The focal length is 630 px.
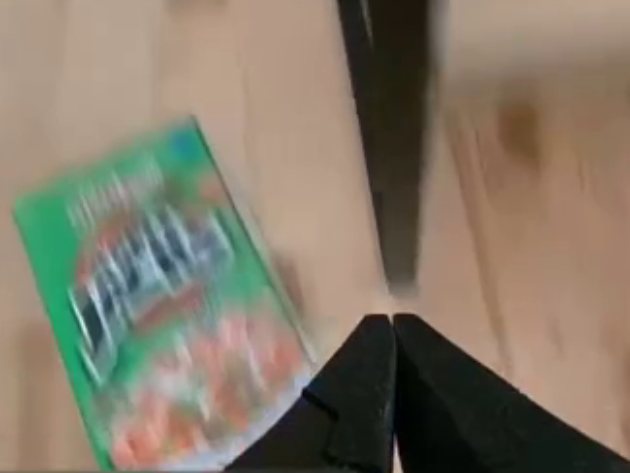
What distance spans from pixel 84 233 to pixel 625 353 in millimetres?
197

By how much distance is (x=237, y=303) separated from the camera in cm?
20.4

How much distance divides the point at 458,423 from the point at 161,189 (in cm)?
17.4

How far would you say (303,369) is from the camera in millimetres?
195

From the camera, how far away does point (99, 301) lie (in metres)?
0.21

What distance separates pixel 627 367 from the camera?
0.22m

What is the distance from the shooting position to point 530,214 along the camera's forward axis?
0.24 metres

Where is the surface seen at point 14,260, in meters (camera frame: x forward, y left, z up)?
(0.267, 0.126, -0.010)

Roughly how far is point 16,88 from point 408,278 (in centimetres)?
20.4

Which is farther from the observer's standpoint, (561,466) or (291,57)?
(291,57)

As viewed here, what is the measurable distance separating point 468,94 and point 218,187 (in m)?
0.12

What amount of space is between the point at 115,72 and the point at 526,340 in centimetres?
21.5

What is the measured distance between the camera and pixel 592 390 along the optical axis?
22.1 cm

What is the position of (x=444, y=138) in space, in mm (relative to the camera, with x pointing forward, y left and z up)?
(261, -55, 41)

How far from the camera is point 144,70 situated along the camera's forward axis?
291mm

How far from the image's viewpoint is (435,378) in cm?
7.9

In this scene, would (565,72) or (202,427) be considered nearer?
(202,427)

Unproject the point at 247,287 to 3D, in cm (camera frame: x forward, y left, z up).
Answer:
(20.6, 2.2, -1.7)

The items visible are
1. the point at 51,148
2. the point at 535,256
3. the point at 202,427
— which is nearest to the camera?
the point at 202,427

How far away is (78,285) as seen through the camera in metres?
0.21

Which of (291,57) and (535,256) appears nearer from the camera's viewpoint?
(535,256)

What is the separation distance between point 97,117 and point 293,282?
0.12 meters

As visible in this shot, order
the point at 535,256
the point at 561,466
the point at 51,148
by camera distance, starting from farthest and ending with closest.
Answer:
the point at 51,148 > the point at 535,256 > the point at 561,466
